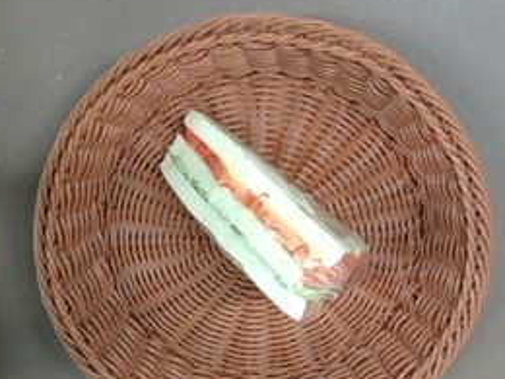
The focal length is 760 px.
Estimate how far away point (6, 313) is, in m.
0.55
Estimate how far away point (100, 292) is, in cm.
52.0
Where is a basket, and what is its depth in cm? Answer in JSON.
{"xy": [121, 337], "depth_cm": 52.4}
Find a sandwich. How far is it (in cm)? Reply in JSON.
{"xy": [261, 218], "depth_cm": 42.6}
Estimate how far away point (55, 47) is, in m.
0.50
